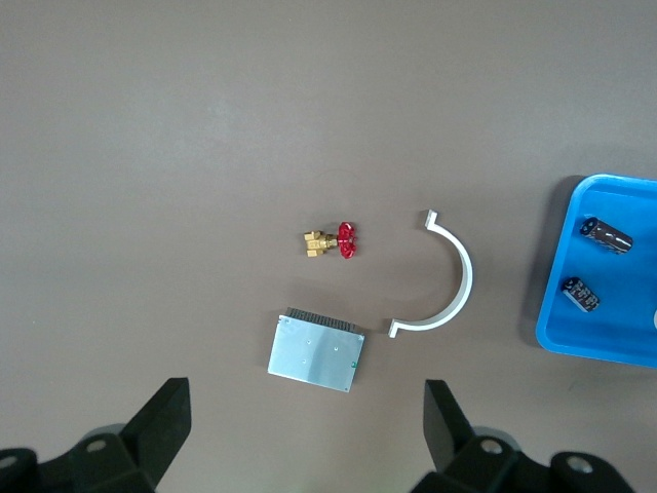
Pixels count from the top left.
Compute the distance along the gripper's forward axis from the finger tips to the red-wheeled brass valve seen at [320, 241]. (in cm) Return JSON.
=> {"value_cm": 41.7}
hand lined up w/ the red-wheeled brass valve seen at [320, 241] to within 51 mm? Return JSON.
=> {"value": true}
